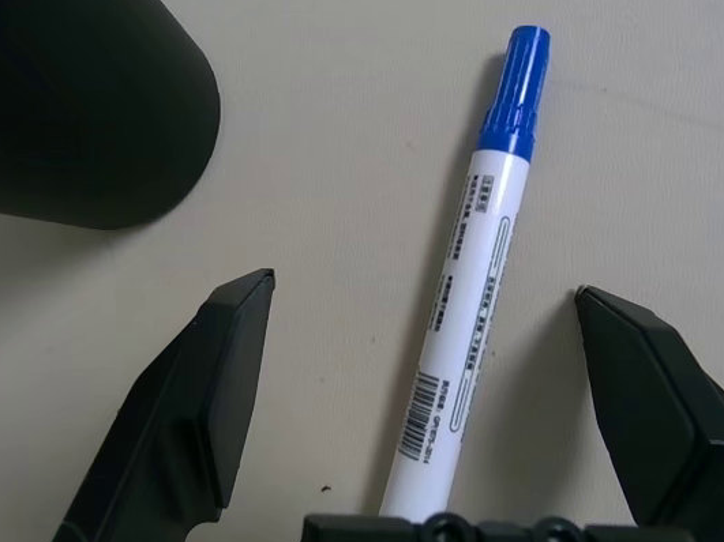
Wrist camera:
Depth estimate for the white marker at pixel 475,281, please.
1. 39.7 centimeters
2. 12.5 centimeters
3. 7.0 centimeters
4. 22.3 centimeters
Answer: 2
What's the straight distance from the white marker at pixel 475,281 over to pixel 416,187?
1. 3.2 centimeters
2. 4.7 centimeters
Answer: 1
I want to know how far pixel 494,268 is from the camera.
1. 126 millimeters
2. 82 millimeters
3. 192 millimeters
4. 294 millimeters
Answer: 1
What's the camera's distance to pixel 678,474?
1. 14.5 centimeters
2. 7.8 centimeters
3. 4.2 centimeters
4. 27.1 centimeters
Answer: 2
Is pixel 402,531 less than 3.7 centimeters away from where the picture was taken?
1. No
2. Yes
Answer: 1
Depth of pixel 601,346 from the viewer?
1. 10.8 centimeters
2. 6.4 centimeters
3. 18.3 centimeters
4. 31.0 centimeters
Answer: 1
